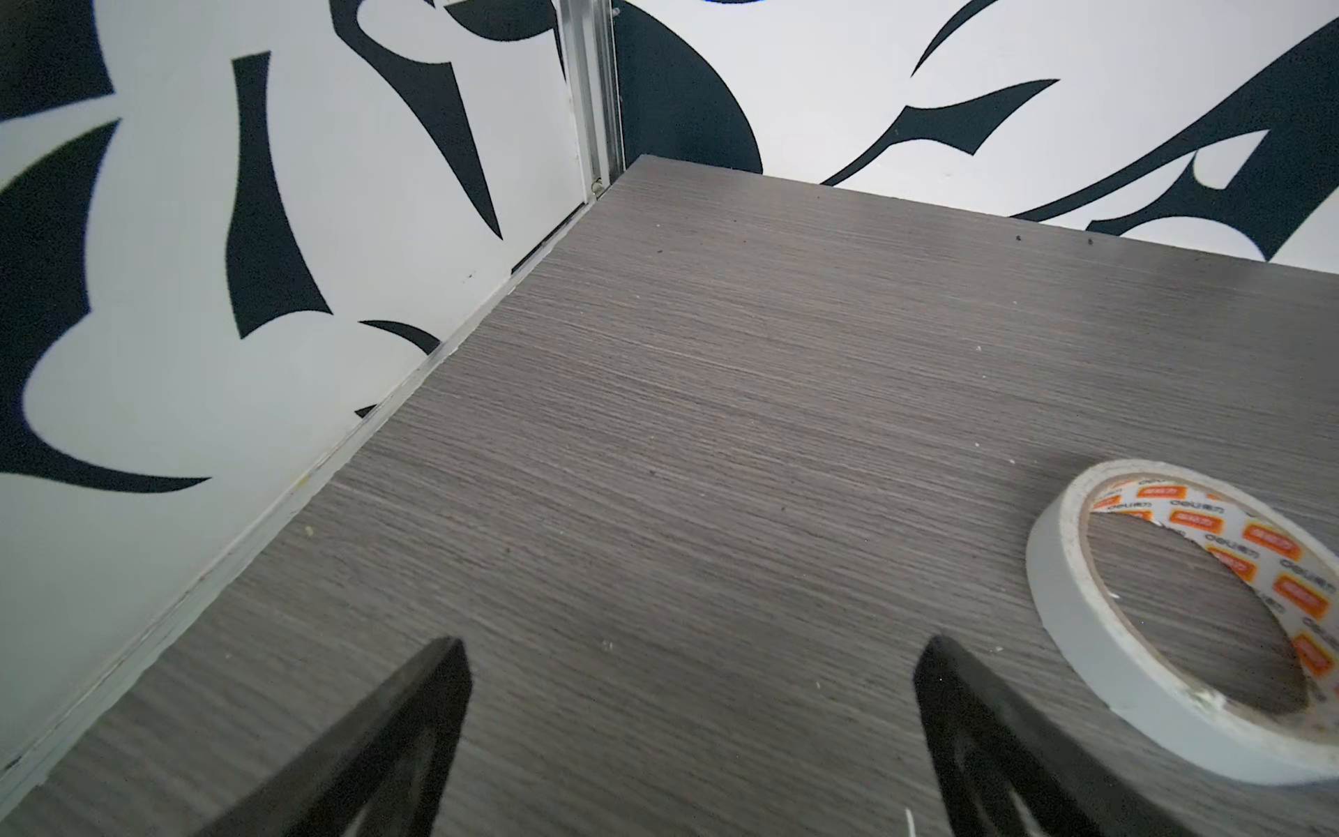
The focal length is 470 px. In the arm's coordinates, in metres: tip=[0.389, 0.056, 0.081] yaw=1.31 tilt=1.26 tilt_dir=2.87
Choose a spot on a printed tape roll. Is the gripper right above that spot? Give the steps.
Printed tape roll: pixel (1215, 742)
Spot straight below the gripper: (678, 752)
Gap right in the image ≈ 0.154 m
Gap up in the image ≈ -0.002 m
Image right, in the arm's axes = (cos(yaw), sin(yaw)) = (cos(1.31), sin(1.31)) = (0.258, 0.966)
Image up, in the arm's axes = (-sin(yaw), cos(yaw)) = (-0.966, 0.258)
Move = gap right × image right + gap up × image up = 0.154 × (0.258, 0.966) + (-0.002) × (-0.966, 0.258) = (0.042, 0.148) m
Target = tip + move = (0.389, 0.056) + (0.042, 0.148) = (0.431, 0.204) m
Distance to move = √(0.042² + 0.148²) = 0.154 m
Lined up (within 0.02 m)? 0.154 ≥ 0.02, so no
